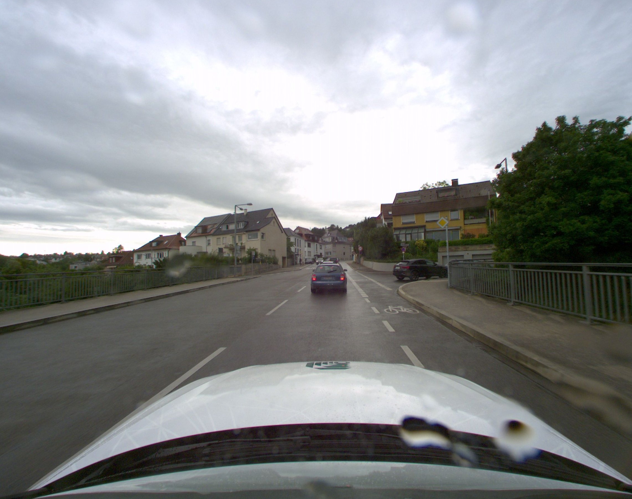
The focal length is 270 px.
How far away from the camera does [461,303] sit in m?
8.07

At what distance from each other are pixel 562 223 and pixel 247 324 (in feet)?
46.6

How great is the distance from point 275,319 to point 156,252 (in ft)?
220

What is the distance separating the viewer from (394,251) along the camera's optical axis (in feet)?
116

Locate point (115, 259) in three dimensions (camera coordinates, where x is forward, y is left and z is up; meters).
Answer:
(74.07, 53.78, -2.86)

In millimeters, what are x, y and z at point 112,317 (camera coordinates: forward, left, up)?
(8729, 6471, -2155)

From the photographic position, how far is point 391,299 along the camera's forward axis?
1021cm

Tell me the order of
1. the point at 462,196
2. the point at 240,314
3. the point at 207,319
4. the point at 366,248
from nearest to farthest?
1. the point at 207,319
2. the point at 240,314
3. the point at 462,196
4. the point at 366,248

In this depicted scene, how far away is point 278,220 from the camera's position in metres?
57.5

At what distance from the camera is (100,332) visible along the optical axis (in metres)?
6.59

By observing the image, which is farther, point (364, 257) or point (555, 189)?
point (364, 257)

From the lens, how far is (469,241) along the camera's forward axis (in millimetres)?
30539

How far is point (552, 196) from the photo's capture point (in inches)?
491

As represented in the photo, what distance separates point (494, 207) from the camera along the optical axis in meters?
15.1

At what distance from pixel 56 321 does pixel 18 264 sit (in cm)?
10707

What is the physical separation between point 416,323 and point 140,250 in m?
75.2

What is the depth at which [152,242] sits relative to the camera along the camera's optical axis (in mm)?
66193

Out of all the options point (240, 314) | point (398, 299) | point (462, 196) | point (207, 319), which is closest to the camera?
point (207, 319)

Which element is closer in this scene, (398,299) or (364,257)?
(398,299)

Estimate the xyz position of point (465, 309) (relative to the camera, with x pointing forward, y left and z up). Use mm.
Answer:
(7112, -4043, -1613)

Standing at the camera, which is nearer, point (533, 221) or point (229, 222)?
point (533, 221)

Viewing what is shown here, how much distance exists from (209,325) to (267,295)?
5.98m

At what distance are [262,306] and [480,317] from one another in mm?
6685
